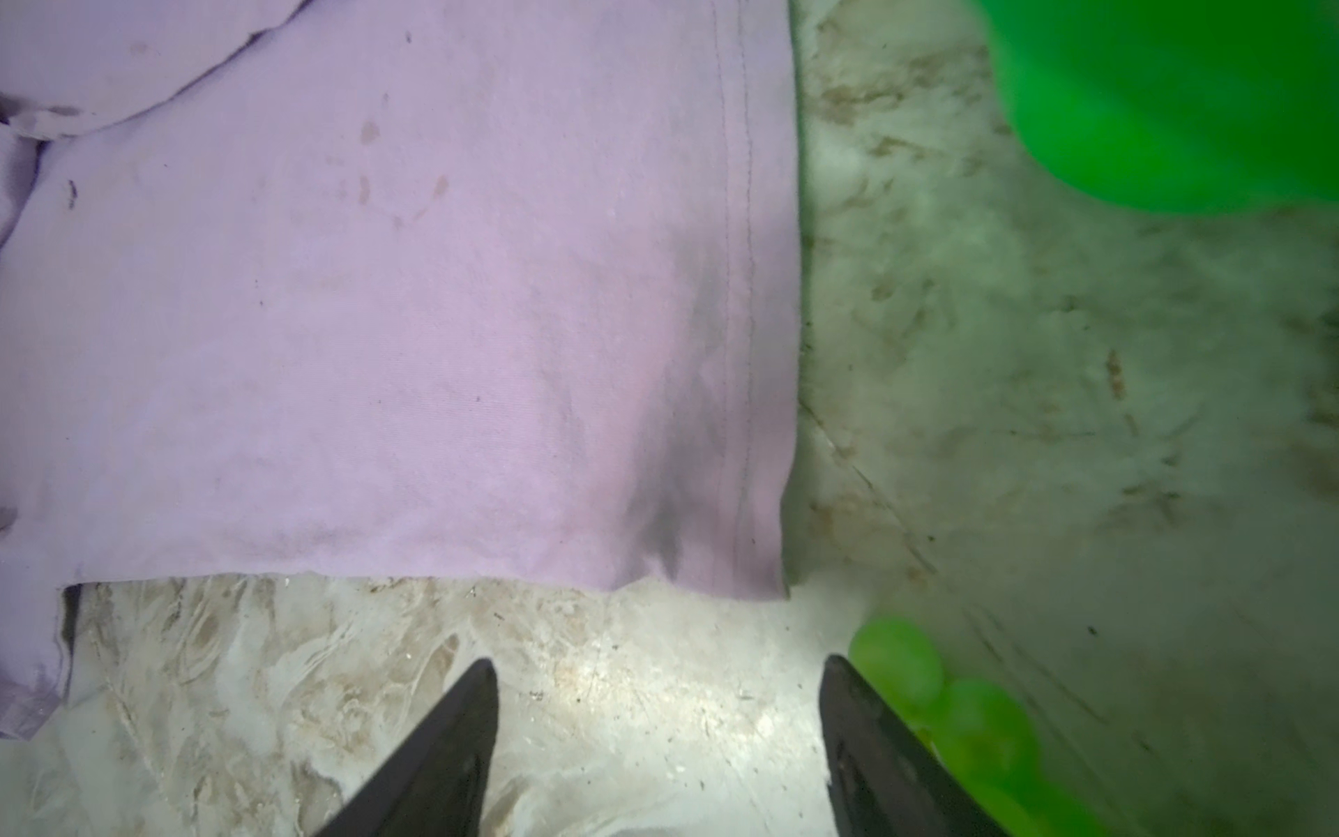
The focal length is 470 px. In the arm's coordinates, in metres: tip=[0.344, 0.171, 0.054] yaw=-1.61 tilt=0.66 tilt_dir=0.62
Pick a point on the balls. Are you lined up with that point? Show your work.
Balls: at (971, 724)
Spot straight below the gripper: (713, 616)
Gap right in the image ≈ 0.057 m
Gap up in the image ≈ -0.007 m
Image right, in the arm's axes = (cos(yaw), sin(yaw)) = (cos(-1.61), sin(-1.61)) = (-0.039, -0.999)
Image up, in the arm's axes = (-sin(yaw), cos(yaw)) = (0.999, -0.039)
Move = gap right × image right + gap up × image up = 0.057 × (-0.039, -0.999) + (-0.007) × (0.999, -0.039) = (-0.009, -0.057) m
New position = tip + move = (0.344, 0.171) + (-0.009, -0.057) = (0.335, 0.114) m
Distance to move = √((-0.009)² + (-0.057)²) = 0.058 m
Lined up (within 0.02 m)? 0.058 ≥ 0.02, so no
